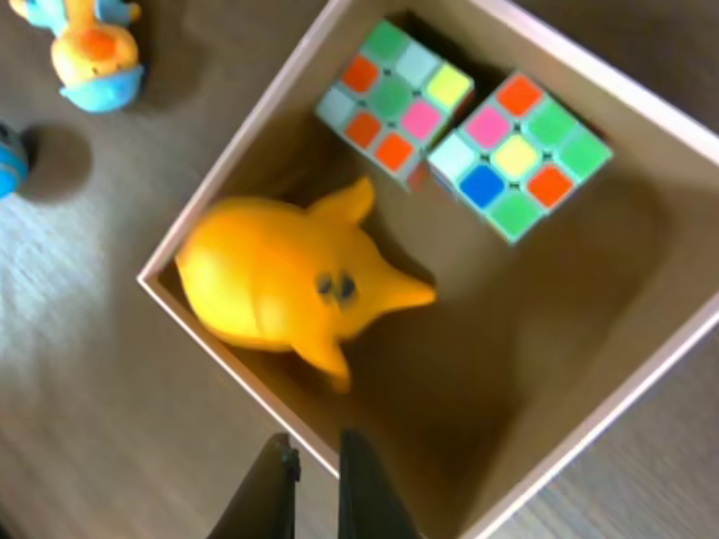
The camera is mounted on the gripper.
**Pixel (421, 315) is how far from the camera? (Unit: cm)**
The camera is 30.8 cm from pixel (421, 315).

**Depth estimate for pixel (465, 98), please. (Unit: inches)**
9.9 in from the camera.

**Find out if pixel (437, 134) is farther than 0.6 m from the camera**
no

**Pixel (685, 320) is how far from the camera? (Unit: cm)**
19.7 cm or so.

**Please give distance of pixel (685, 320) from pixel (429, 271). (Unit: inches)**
It comes to 5.3 in.

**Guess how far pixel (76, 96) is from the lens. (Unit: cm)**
Approximately 31.4 cm.

